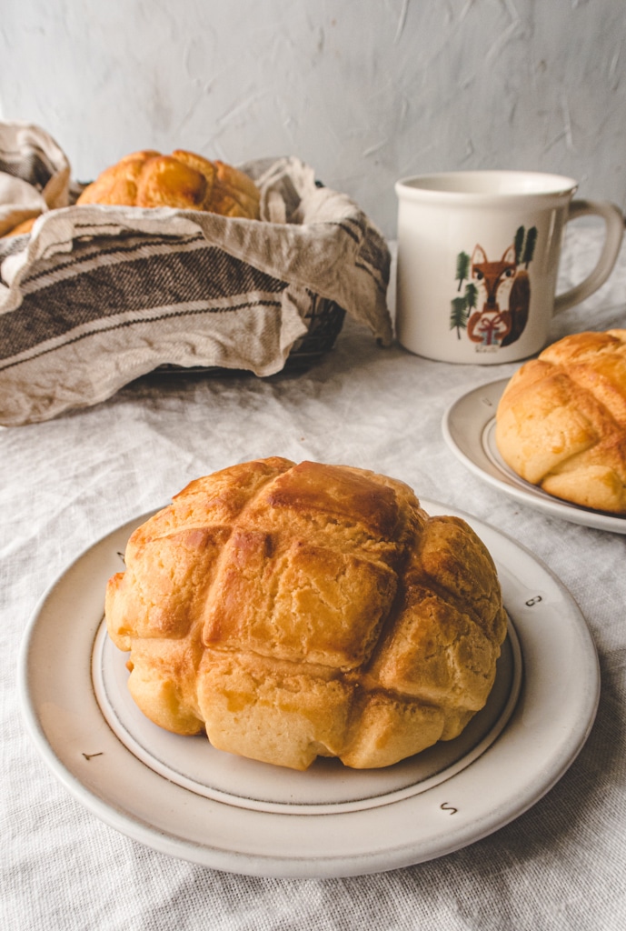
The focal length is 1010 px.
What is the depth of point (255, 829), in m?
0.255
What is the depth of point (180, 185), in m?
0.529
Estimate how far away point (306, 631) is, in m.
0.270
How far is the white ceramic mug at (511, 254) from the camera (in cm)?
53.1
